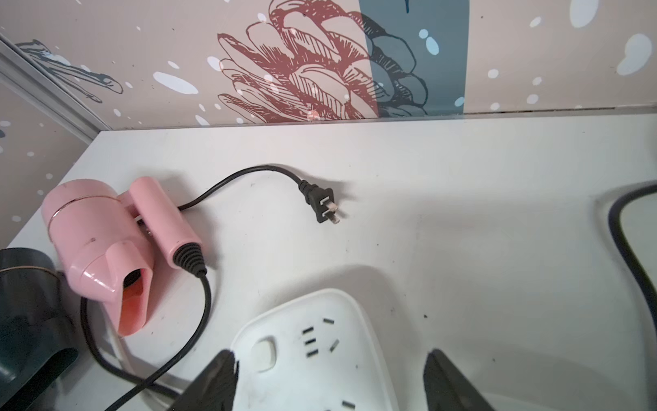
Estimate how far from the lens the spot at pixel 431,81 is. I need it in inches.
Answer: 11 inches
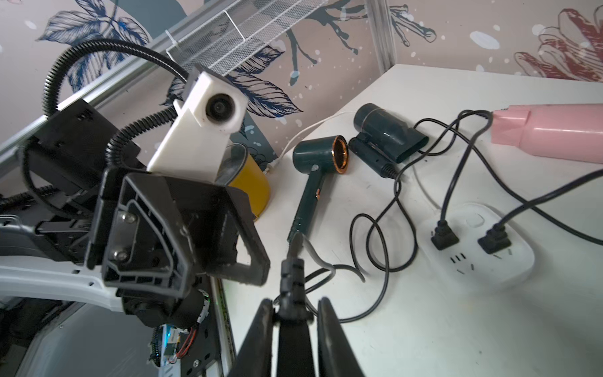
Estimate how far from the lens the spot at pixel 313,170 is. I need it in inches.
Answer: 19 inches
